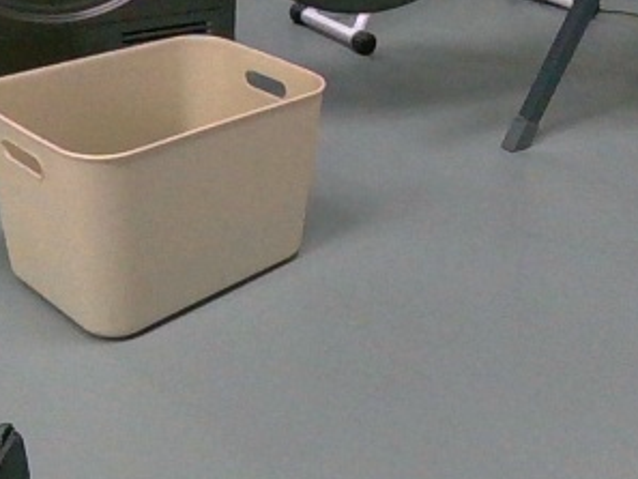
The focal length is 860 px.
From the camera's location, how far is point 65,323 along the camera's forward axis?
1.017 metres

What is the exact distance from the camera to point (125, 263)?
957 millimetres

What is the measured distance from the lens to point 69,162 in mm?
890

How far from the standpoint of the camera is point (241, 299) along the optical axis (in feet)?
3.593

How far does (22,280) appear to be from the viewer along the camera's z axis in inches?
41.95

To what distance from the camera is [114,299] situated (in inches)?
38.32
